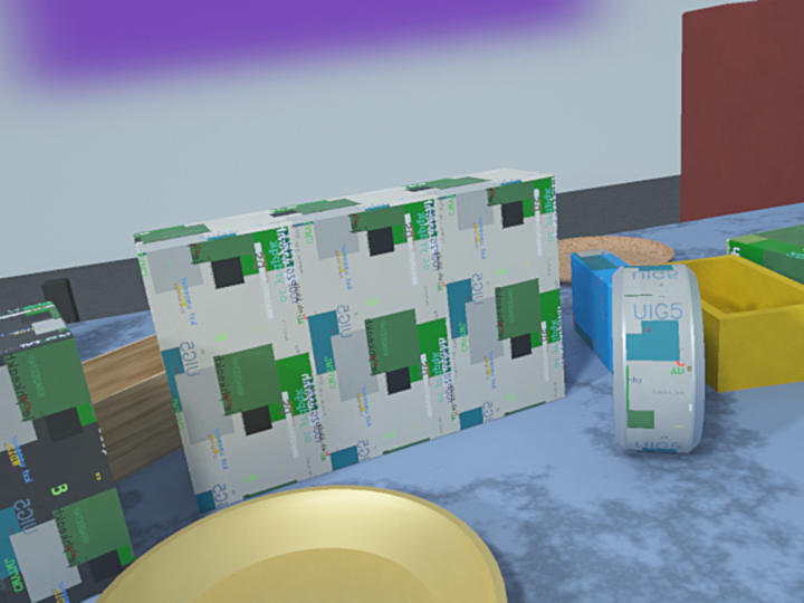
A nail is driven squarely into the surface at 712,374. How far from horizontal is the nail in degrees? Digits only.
0
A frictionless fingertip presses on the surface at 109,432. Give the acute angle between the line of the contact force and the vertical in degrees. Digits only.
90
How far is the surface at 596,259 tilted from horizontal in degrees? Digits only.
0
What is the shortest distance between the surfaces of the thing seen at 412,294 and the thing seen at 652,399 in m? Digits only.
0.03
